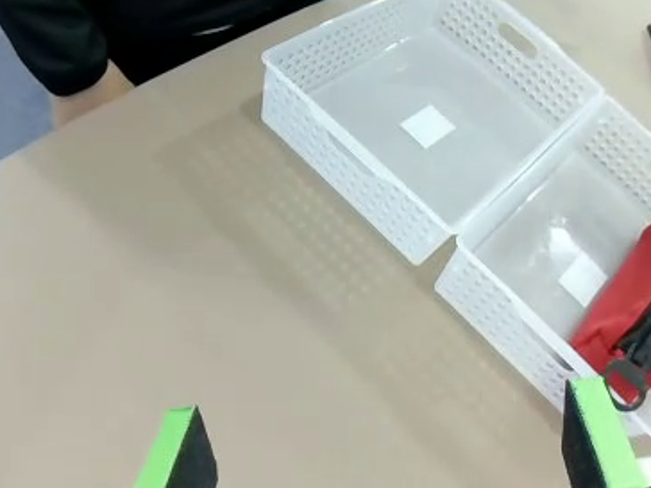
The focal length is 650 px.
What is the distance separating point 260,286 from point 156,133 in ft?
0.541

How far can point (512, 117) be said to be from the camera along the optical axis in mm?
658

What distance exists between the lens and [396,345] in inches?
19.35

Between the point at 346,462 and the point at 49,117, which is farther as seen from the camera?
the point at 49,117

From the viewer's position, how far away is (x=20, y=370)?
15.97 inches

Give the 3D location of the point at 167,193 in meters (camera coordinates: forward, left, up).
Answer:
(0.508, 0.126, 0.040)

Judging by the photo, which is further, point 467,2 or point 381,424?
point 467,2

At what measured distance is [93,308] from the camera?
17.47 inches

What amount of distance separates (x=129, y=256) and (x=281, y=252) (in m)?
0.118

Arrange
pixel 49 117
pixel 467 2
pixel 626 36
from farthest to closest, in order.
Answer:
pixel 49 117 > pixel 626 36 > pixel 467 2

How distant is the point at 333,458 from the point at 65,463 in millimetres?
182

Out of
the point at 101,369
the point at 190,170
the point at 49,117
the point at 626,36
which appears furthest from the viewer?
the point at 49,117

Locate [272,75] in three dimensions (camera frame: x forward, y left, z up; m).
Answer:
(0.511, 0.043, 0.135)

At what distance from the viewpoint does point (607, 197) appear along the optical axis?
0.636 metres

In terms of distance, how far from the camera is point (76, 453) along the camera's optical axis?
0.390 meters

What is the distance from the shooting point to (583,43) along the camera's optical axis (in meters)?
0.781

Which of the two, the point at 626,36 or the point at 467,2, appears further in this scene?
the point at 626,36

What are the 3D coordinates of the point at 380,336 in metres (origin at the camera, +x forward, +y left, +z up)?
(0.491, -0.042, -0.071)

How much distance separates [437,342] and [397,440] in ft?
0.291

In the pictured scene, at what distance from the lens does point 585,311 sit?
0.552m

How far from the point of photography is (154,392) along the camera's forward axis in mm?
426

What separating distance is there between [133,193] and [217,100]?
0.125 m

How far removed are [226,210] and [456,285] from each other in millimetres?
192
